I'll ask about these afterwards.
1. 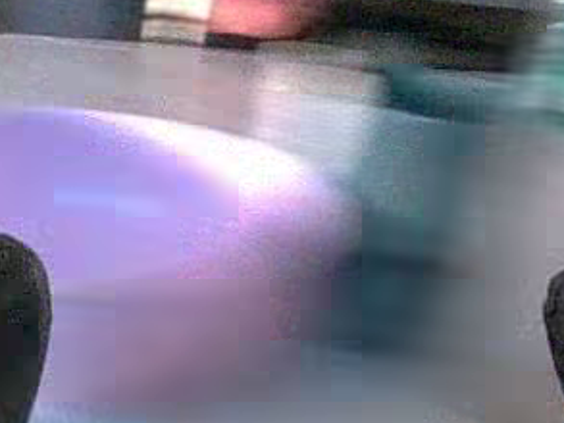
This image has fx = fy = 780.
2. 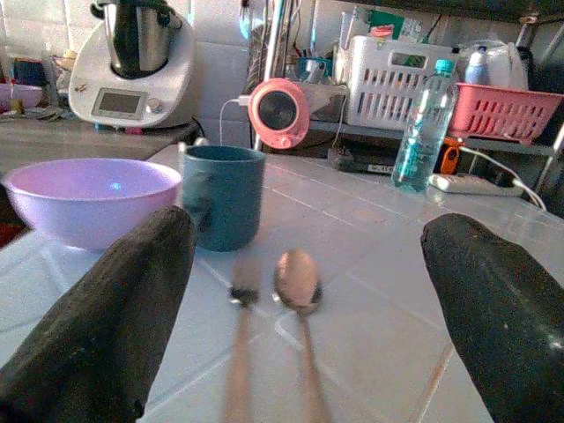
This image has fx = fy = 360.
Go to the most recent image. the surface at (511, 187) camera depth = 68.9 centimeters.
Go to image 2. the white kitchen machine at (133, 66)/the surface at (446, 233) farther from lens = The white kitchen machine at (133, 66).
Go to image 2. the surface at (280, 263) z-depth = 29.3 centimeters.
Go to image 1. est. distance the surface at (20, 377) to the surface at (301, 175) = 17.9 centimeters.
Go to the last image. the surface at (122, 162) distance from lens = 38.7 centimeters.
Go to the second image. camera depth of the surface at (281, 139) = 77.6 centimeters.
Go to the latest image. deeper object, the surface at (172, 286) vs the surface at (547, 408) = The surface at (172, 286).
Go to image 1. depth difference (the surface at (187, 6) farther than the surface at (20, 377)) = 62.3 centimeters.
